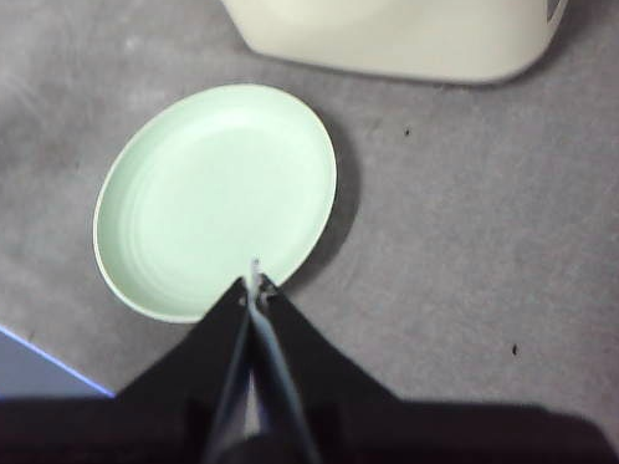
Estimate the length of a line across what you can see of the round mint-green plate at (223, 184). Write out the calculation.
True span ≈ 19.7 cm
Edges: (95, 251), (332, 147)
Apparent span = √((332 − 95)² + (251 − 147)²) = 259 px
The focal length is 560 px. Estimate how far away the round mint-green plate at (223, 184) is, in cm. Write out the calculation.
Depth = focal length × true span ÷ apparent span = 560 × 19.7 ÷ 259 = 42.6 cm
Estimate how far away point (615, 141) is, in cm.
35.2
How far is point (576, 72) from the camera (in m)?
0.38
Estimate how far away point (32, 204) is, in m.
0.52
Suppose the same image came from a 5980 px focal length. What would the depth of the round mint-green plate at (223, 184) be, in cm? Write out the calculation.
Depth = focal length × true span ÷ apparent span = 5980 × 19.7 ÷ 259 = 454.8 cm
